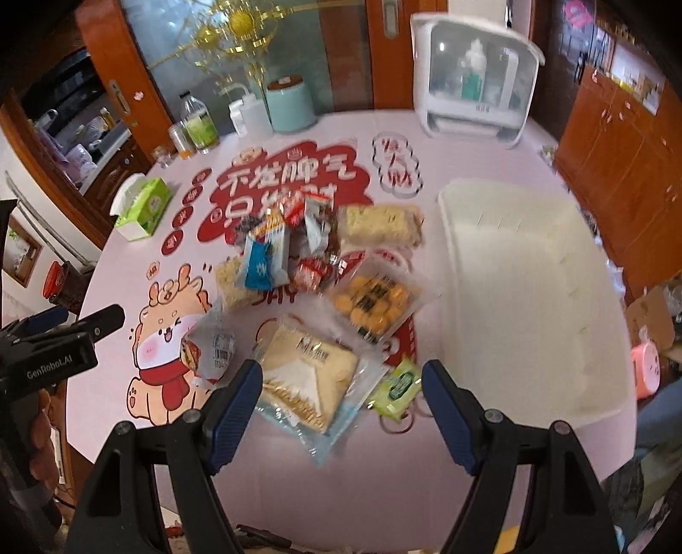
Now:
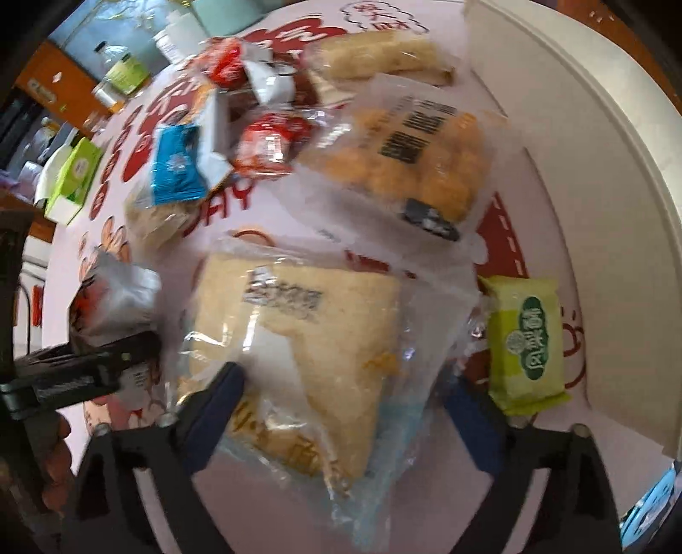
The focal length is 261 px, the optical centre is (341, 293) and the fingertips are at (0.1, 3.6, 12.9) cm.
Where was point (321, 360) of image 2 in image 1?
[323, 378]
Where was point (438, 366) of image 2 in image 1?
[366, 393]
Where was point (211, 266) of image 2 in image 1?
[278, 330]
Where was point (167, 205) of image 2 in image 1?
[251, 289]
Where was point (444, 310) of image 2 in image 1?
[372, 370]
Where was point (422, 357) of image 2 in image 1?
[361, 390]
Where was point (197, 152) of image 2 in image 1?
[271, 263]
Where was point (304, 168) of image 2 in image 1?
[325, 297]
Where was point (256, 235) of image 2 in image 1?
[297, 319]
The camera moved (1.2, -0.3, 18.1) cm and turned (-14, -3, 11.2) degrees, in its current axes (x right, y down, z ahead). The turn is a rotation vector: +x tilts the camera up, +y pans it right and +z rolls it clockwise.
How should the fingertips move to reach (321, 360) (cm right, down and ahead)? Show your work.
In image 1: (323, 378)
Lens distortion: too large to triangulate
Depth by eye ~ 9.6 cm
Right of the camera = (x - centre x) * depth / focal length = (321 - 341) * 9.6 / 261 = -0.7 cm
Down from the camera = (y - centre y) * depth / focal length = (360 - 293) * 9.6 / 261 = 2.5 cm
From the fingertips = (right, down, depth) - fingertips = (-0.7, 2.5, 9.6) - (0.1, 3.6, 12.9) = (-0.8, -1.1, -3.3) cm
Is that point where the fingertips would close? no
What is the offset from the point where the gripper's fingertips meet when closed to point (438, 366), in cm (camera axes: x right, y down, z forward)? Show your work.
In image 1: (366, 393)
Lens distortion: too large to triangulate
Depth by eye ~ 11.1 cm
Right of the camera ~ 4.5 cm
Down from the camera ~ 3.4 cm
From the fingertips = (right, down, depth) - fingertips = (4.5, 3.4, 11.1) - (0.1, 3.6, 12.9) = (4.4, -0.2, -1.8) cm
Is that point where the fingertips would close? maybe
